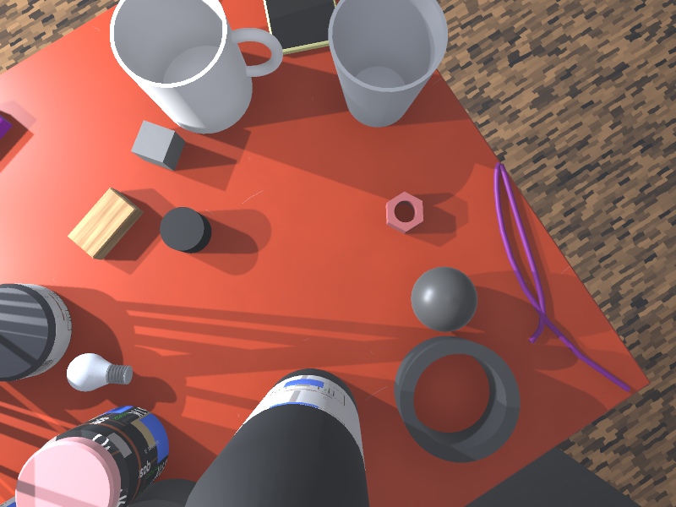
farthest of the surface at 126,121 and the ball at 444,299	the surface at 126,121
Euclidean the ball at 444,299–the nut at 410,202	10.0 centimeters
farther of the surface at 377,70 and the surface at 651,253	the surface at 651,253
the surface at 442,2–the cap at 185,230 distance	126.2 centimeters
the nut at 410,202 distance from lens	46.0 centimeters
